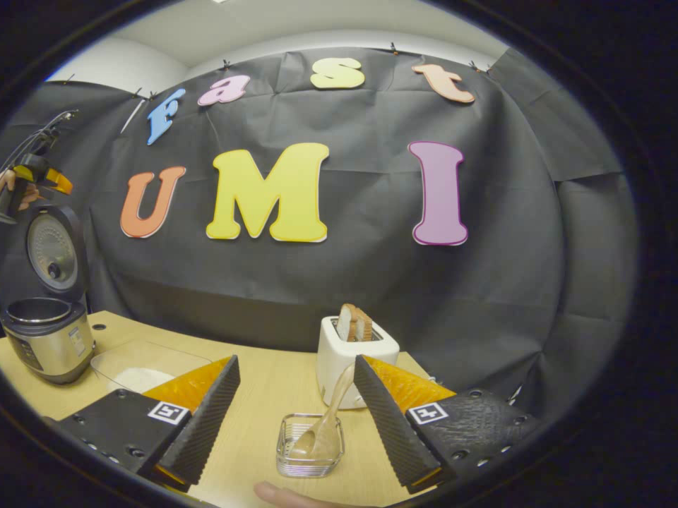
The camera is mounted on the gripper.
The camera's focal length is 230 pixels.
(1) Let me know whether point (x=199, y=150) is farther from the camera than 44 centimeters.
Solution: yes
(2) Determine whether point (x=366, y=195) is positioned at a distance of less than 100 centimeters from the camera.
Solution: yes
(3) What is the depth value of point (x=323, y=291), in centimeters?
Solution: Estimated at 56.2 centimeters.
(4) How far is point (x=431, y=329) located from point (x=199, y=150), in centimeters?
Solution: I'd say 98.0 centimeters.
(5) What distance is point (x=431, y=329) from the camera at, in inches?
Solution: 22.3 inches, roughly.
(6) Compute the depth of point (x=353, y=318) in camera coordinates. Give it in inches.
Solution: That's 16.7 inches.
